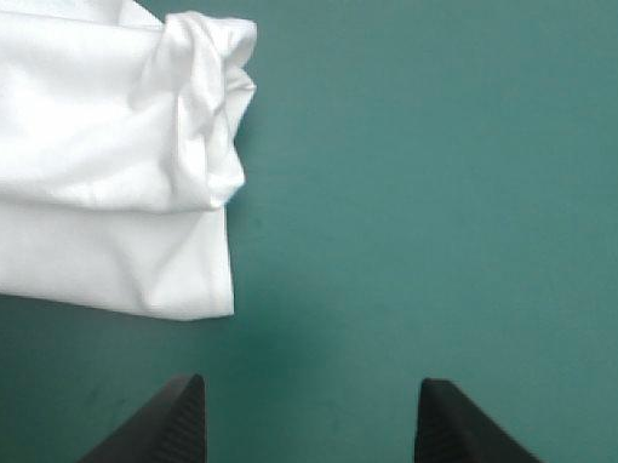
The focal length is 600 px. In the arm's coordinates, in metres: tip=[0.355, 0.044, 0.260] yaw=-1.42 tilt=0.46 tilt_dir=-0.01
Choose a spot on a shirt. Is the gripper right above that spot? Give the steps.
Shirt: at (66, 159)
Where the gripper would land: (276, 358)
Error right in the image ≈ -0.089 m
Error up in the image ≈ 0.082 m
Image right, in the arm's axes = (cos(yaw), sin(yaw)) = (cos(-1.42), sin(-1.42)) = (0.150, -0.989)
Image up, in the arm's axes = (-sin(yaw), cos(yaw)) = (0.989, 0.150)
Move = error right × image right + error up × image up = -0.089 × (0.150, -0.989) + 0.082 × (0.989, 0.150) = (0.068, 0.100) m
Goal = tip + move = (0.355, 0.044) + (0.068, 0.100) = (0.423, 0.144) m
Length of the move = √(0.068² + 0.100²) = 0.121 m
Lined up (within 0.02 m)? 0.121 ≥ 0.02, so no
